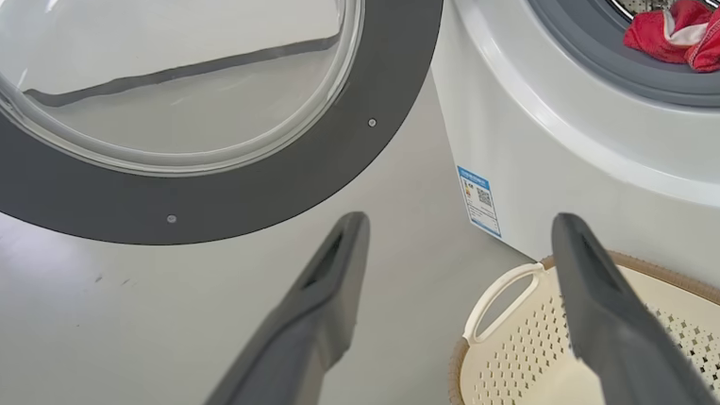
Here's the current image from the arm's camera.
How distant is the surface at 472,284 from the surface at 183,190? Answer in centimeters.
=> Going straight from the surface at 183,190 to the surface at 472,284 covers 39.4 cm.
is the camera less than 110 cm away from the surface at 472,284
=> Yes
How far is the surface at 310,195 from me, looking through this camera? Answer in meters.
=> Along the camera's viewing axis, the surface at 310,195 is 0.468 m out.
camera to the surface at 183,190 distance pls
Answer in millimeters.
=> The distance between the lens and the surface at 183,190 is 425 mm.
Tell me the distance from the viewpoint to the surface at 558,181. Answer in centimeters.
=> The estimated depth of the surface at 558,181 from the camera is 46.6 cm.
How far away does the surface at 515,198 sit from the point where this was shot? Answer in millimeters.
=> The camera is separated from the surface at 515,198 by 555 mm.
